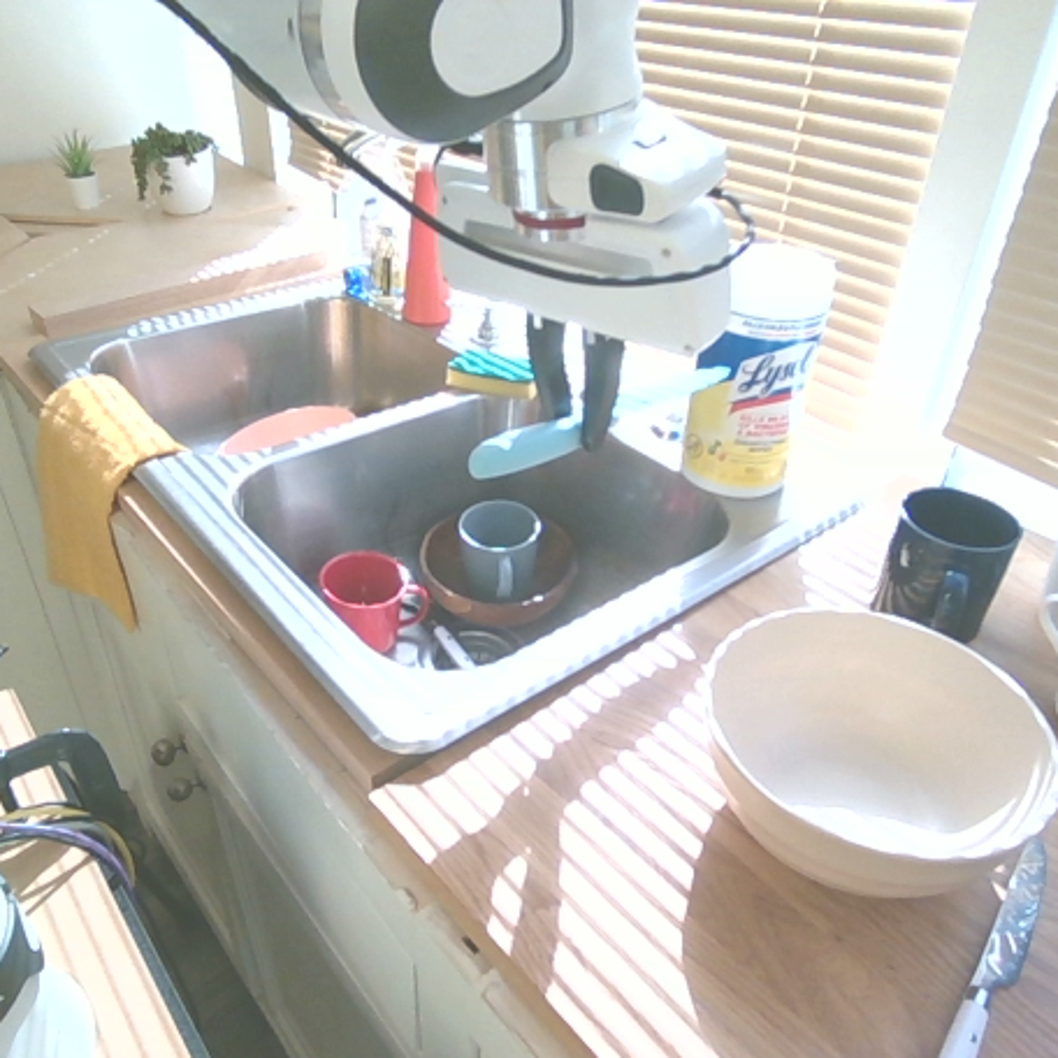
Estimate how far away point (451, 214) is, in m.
0.570
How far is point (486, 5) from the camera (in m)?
0.377
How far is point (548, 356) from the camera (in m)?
0.590
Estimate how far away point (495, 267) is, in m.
0.569
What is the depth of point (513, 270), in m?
0.559
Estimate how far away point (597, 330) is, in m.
0.548
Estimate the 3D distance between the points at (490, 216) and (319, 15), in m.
0.181
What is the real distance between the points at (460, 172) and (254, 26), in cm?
15.4
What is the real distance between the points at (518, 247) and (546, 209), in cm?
4.8
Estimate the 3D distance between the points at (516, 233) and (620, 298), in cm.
8.1
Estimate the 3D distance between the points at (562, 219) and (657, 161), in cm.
6.6
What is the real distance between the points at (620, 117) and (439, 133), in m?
0.110
